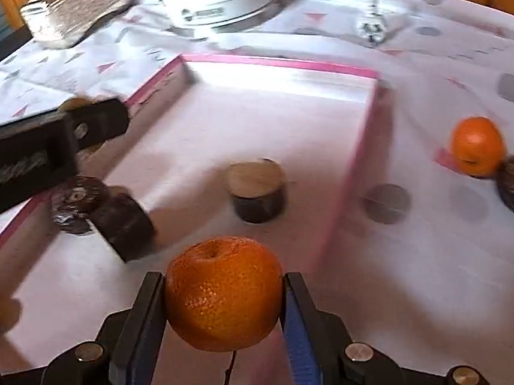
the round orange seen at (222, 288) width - 3.6 cm
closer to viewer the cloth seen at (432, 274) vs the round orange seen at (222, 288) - The round orange
